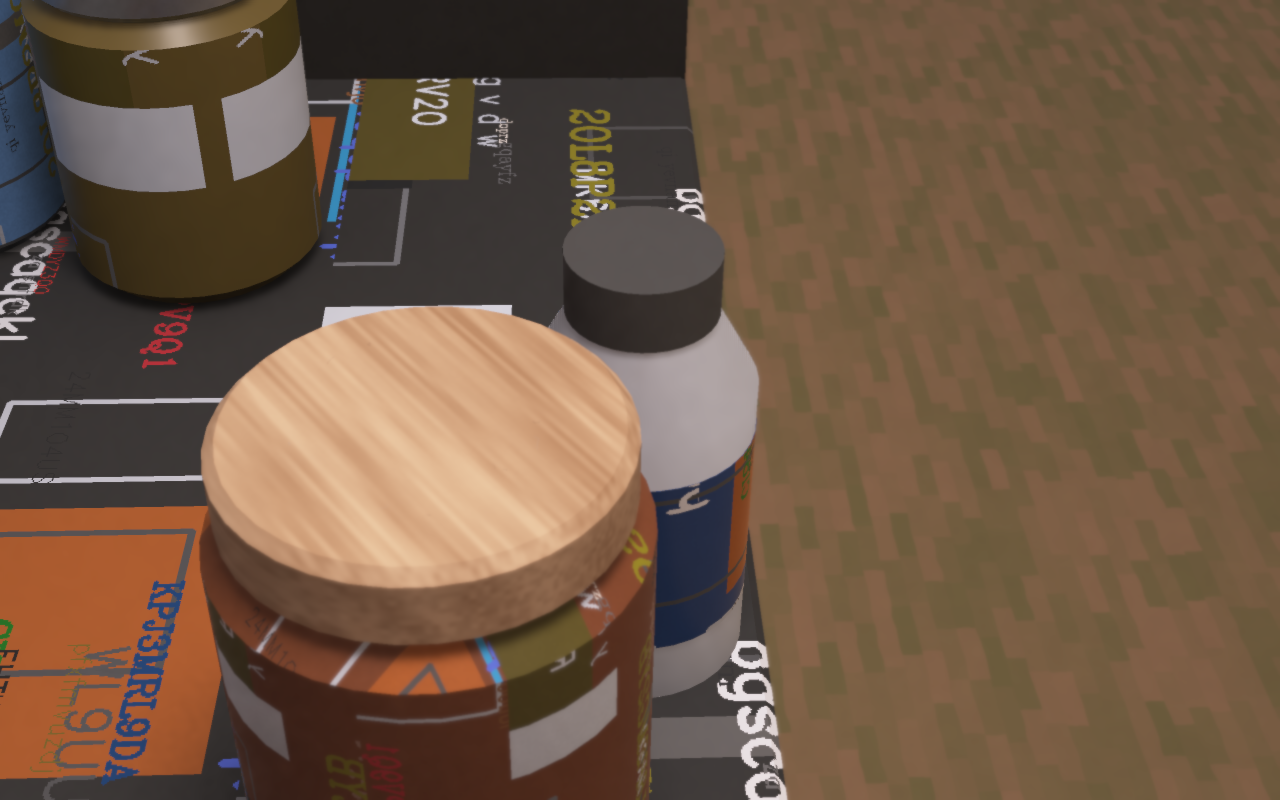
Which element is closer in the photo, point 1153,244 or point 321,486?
point 321,486

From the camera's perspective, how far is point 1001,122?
2.136 meters

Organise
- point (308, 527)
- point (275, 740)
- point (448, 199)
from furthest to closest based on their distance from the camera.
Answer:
point (448, 199) → point (275, 740) → point (308, 527)

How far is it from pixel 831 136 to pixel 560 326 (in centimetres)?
183.1

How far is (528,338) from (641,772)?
0.077m

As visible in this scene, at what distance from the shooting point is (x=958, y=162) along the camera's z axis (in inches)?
80.85

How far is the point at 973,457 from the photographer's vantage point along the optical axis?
1607 mm

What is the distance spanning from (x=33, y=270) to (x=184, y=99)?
8.8 cm

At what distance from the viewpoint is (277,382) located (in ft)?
0.838

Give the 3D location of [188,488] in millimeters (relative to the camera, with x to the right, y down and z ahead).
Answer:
(-108, 21, 399)

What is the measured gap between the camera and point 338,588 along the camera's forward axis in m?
0.225

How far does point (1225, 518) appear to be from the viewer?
5.066 feet

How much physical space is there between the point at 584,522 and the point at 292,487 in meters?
0.042

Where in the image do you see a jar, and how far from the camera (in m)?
(432, 565), 0.224 m

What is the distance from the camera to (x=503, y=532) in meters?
0.230

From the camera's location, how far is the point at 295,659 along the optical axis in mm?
236

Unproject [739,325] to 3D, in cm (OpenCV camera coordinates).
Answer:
(10.6, -7.9, 177.3)

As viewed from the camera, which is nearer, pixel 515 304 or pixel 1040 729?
pixel 515 304
